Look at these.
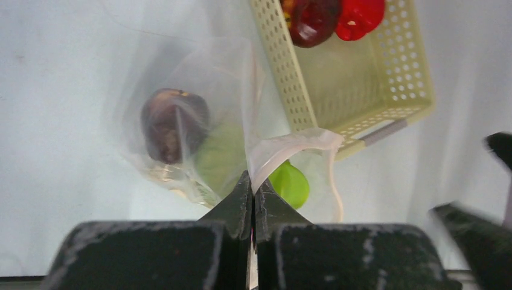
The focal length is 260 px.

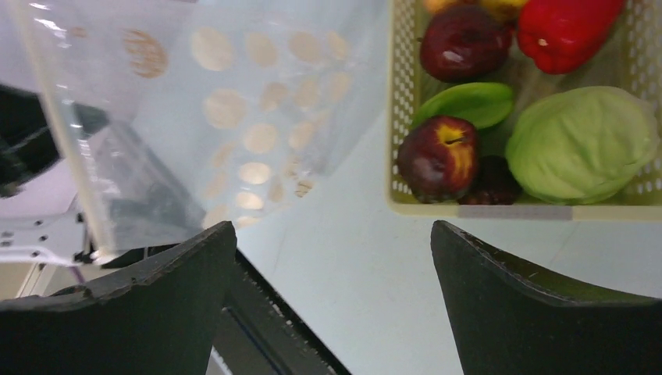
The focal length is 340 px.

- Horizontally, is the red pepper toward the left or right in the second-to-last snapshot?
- Right
